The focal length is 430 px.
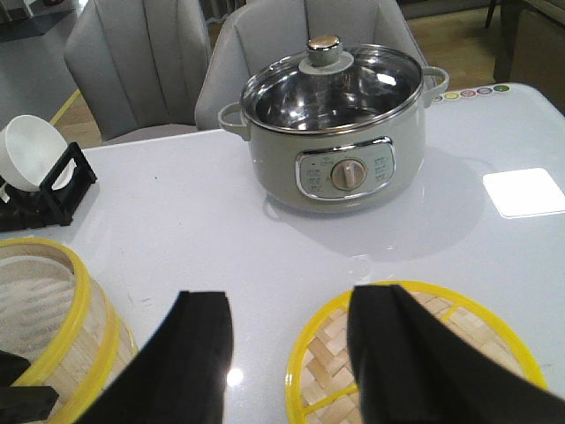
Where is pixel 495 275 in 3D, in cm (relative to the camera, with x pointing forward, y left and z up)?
(47.6, -23.4, -8.0)

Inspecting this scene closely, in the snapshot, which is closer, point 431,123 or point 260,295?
point 260,295

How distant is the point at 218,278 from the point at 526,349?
33.2 centimetres

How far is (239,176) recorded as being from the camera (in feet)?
2.292

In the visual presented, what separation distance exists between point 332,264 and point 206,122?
464 millimetres

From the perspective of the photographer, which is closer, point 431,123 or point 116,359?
point 116,359

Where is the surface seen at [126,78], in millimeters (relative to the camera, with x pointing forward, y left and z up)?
(1427, 499, 403)

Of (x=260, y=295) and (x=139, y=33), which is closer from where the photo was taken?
(x=260, y=295)

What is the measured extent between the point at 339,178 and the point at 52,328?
0.332m

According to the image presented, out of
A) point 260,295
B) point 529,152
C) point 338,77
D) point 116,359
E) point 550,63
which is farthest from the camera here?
point 550,63

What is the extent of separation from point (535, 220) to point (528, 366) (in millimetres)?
209

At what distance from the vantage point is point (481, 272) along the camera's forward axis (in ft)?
1.580

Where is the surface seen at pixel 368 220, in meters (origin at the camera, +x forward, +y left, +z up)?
(0.572, -0.117, -0.025)

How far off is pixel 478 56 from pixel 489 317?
2604 millimetres

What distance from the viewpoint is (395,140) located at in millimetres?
515

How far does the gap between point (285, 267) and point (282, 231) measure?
6.3cm

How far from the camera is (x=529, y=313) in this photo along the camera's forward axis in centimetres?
43.6

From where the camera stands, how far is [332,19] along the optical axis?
87.1 cm

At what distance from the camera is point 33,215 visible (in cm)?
66.7

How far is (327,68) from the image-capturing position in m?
0.545

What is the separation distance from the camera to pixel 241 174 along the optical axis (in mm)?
702

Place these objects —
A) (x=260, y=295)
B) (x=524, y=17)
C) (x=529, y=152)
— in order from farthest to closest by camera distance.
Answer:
1. (x=524, y=17)
2. (x=529, y=152)
3. (x=260, y=295)

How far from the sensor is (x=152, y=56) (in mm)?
1393
